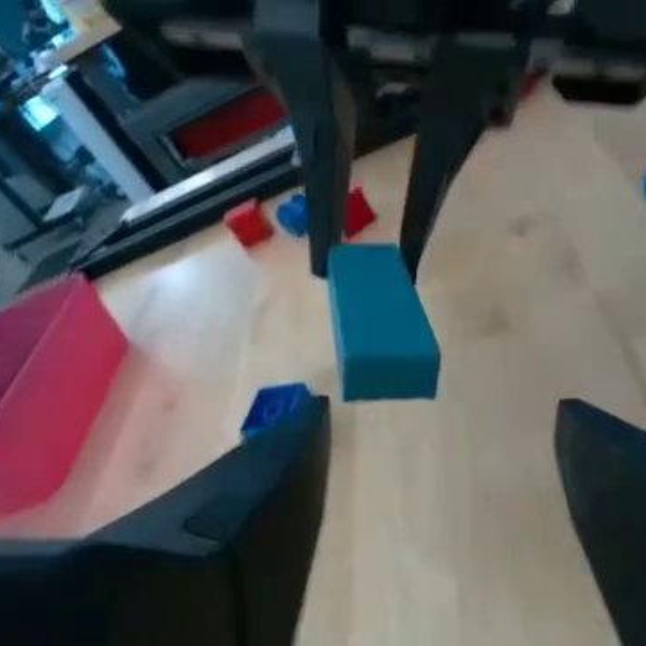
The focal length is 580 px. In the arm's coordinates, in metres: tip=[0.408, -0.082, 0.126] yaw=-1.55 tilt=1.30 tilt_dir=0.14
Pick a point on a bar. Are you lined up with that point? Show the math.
Bar: pixel (383, 323)
Spot straight below the gripper: below the picture
Error right in the picture ~ -0.016 m
Error up in the picture ~ 0.045 m
Picture right, in the arm's axes = (cos(yaw), sin(yaw)) = (cos(-1.55), sin(-1.55)) = (0.021, -1.000)
Picture up, in the arm's axes = (-sin(yaw), cos(yaw)) = (1.000, 0.021)
Move = error right * picture right + error up * picture up = -0.016 * (0.021, -1.000) + 0.045 * (1.000, 0.021) = (0.045, 0.017) m
New position = tip + move = (0.408, -0.082) + (0.045, 0.017) = (0.453, -0.065) m
Distance to move = sqrt(0.045**2 + 0.017**2) = 0.048 m
Lined up (within 0.02 m)? 0.048 >= 0.02, so no
